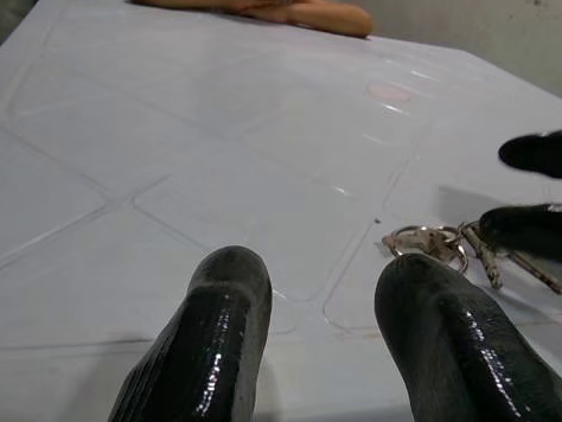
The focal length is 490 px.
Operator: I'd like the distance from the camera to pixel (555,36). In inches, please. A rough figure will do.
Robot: 40in
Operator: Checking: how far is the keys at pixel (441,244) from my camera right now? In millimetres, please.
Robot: 255mm
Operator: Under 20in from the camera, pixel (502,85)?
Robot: no
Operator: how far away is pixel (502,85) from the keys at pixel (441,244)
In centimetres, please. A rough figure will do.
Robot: 62cm
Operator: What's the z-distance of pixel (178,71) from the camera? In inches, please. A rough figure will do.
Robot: 18in
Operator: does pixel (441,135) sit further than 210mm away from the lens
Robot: yes
